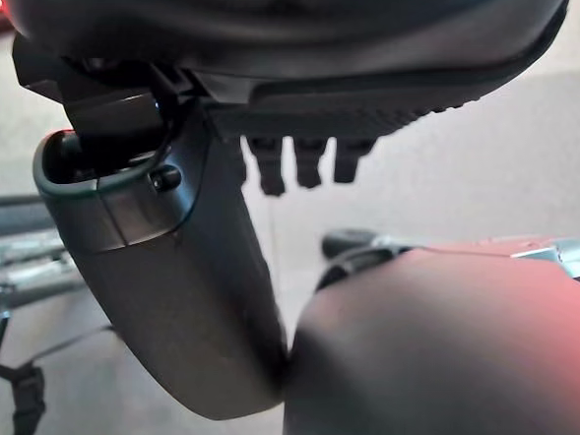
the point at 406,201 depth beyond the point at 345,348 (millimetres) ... 458
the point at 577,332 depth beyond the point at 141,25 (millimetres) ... 20
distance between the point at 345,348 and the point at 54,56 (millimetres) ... 95
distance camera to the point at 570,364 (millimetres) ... 59
